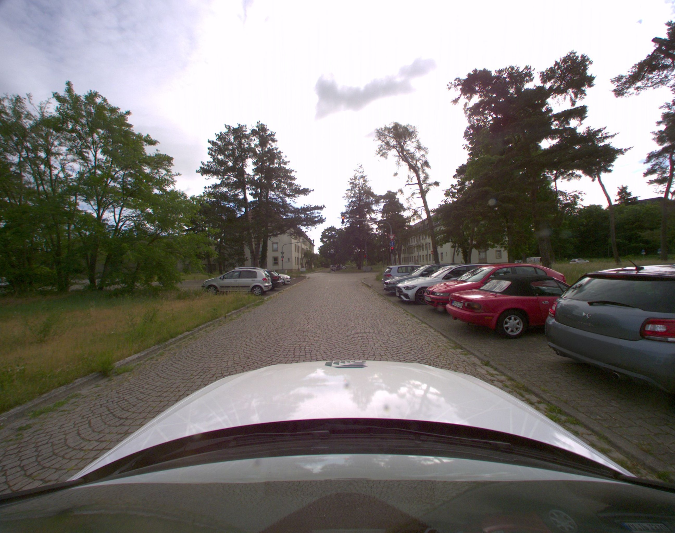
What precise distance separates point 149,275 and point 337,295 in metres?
11.2

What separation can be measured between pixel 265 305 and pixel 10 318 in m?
7.52

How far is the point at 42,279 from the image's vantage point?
1123cm

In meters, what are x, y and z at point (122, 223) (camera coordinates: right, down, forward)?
(-12.23, -2.26, 14.06)

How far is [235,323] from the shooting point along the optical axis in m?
7.33

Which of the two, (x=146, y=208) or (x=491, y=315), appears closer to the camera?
(x=491, y=315)

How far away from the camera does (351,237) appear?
54957 mm

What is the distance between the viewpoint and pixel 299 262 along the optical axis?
7456cm

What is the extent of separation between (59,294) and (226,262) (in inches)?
2098

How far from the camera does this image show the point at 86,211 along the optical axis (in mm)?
11555

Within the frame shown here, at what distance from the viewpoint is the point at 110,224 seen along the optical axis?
13.2 meters

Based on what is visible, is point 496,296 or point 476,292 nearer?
point 496,296

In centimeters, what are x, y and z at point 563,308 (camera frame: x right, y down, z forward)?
(305, 59, 349)

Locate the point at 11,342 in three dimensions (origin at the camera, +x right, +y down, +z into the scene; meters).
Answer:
(-7.09, 1.64, 5.41)

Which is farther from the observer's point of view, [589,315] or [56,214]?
[56,214]

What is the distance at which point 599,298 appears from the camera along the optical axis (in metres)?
3.06

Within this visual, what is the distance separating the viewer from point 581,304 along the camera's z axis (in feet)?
10.8

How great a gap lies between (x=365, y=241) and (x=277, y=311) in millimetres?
48621

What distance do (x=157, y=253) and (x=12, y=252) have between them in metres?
6.41

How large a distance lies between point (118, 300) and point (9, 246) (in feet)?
20.9

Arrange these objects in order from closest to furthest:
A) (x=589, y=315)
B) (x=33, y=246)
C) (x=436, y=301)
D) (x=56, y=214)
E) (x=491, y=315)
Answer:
(x=589, y=315), (x=491, y=315), (x=436, y=301), (x=56, y=214), (x=33, y=246)

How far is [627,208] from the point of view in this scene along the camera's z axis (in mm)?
79760

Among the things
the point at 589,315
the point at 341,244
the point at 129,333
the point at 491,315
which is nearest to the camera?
the point at 589,315
